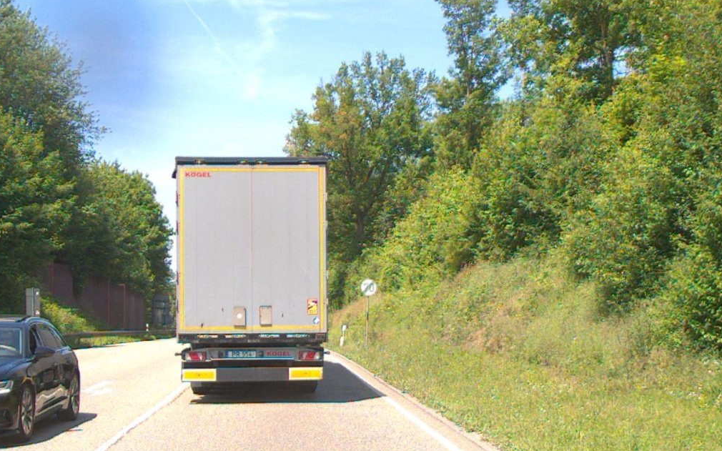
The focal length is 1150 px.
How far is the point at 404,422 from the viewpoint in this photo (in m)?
15.4

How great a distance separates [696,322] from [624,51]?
32052mm

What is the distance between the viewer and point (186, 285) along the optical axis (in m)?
18.7

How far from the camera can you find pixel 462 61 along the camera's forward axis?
5853 centimetres

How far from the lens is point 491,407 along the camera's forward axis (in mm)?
17496

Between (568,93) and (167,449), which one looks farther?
(568,93)

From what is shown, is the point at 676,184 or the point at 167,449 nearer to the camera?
the point at 167,449

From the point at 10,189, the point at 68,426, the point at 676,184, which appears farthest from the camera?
the point at 10,189

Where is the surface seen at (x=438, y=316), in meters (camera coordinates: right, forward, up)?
(2.28, 34.18, -2.59)

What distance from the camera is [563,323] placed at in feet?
76.3

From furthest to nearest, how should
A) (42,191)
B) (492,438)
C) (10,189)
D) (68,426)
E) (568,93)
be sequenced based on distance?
(42,191) → (10,189) → (568,93) → (68,426) → (492,438)

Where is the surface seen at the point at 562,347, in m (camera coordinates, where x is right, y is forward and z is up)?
(3.90, 22.53, -2.26)

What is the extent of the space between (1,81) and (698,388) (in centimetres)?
6349

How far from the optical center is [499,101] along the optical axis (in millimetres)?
70632

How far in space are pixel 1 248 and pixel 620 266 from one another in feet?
130

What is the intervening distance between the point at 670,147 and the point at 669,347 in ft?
14.4

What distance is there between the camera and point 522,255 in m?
33.0

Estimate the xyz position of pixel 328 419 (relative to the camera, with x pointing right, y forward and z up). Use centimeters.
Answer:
(-45, 1581, -256)

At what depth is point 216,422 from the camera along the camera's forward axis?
51.0 feet

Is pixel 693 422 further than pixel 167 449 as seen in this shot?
Yes

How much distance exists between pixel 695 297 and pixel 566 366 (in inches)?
134

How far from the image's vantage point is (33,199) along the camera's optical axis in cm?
5993

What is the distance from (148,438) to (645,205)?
11.9 m
